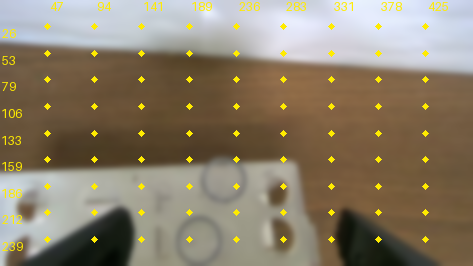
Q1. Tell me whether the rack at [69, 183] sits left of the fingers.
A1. Yes

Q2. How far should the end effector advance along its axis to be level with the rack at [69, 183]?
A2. 30 mm

